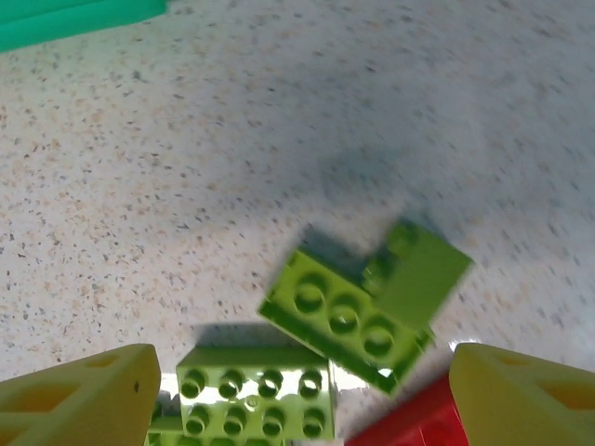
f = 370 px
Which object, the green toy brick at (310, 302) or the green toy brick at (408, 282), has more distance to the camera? green toy brick at (310, 302)
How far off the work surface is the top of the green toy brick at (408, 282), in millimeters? 32
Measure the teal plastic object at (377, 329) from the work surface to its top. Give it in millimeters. 32
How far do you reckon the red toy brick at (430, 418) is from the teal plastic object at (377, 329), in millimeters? 39
